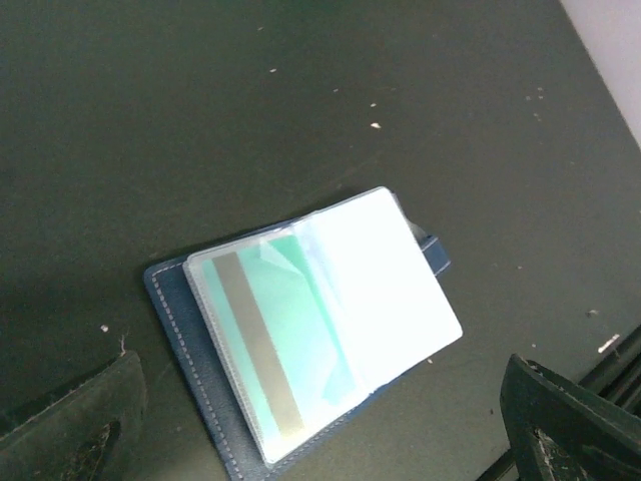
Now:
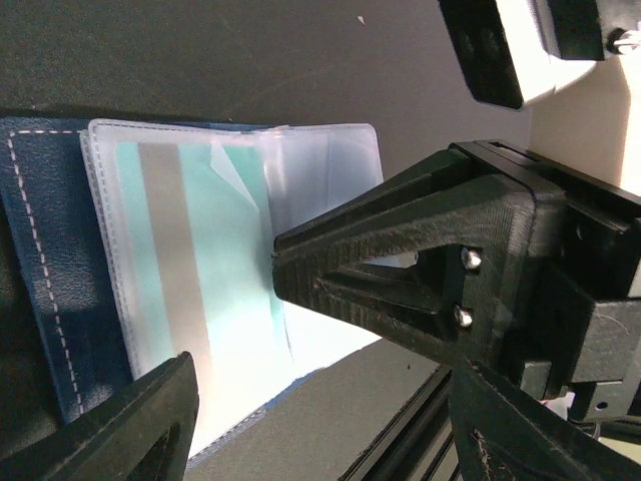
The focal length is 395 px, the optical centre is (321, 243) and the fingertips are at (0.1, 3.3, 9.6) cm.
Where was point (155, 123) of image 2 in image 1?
[221, 244]
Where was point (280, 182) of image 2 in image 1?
[317, 251]
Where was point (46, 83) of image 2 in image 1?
[156, 241]
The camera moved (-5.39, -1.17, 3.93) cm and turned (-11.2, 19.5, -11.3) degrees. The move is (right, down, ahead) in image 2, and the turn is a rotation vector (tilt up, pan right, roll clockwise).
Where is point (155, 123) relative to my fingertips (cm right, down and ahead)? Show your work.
In image 1: (221, 244)
Lens distortion: small
Without the rotation = (221, 244) rotated by (11.2, -19.5, 11.3) degrees = (64, 120)
Parallax in x = 64 - 155 = -91 px
Pixels from centre = 64 - 321 = -257 px
Depth = (focal length * move right - pixels from centre * move ahead) / parallax = (395 * (-5.39) - (-257) * 3.93) / (-91) = (-2129.05 - (-1010.01)) / (-91) = -1119.04 / (-91) = 12.3 cm
Right of the camera = (x - centre x) * depth / focal length = (155 - 321) * 12.3 / 395 = -5.2 cm
Down from the camera = (y - centre y) * depth / focal length = (123 - 243) * 12.3 / 395 = -3.7 cm
Offset = (right, down, depth) - fingertips = (-5.2, -3.7, 12.3) - (0.1, 3.3, 9.6) = (-5.3, -7.0, 2.7) cm
Between the fingers? no
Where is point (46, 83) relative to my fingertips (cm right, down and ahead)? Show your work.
In image 1: (156, 241)
Lens distortion: small
Without the rotation = (156, 241) rotated by (11.2, -19.5, 11.3) degrees = (-32, 94)
Parallax in x = -32 - 46 = -78 px
Pixels from centre = -32 - 321 = -353 px
Depth = (focal length * move right - pixels from centre * move ahead) / parallax = (395 * (-5.39) - (-353) * 3.93) / (-78) = (-2129.05 - (-1387.29)) / (-78) = -741.76 / (-78) = 9.5 cm
Right of the camera = (x - centre x) * depth / focal length = (46 - 321) * 9.5 / 395 = -6.6 cm
Down from the camera = (y - centre y) * depth / focal length = (83 - 243) * 9.5 / 395 = -3.8 cm
Offset = (right, down, depth) - fingertips = (-6.6, -3.8, 9.5) - (0.1, 3.3, 9.6) = (-6.7, -7.1, -0.1) cm
Between the fingers? no
